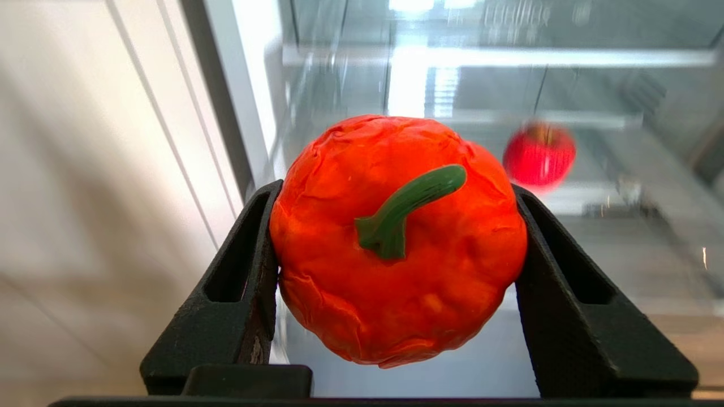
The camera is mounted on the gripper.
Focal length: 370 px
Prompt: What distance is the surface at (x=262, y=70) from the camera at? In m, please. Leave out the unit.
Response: 0.422

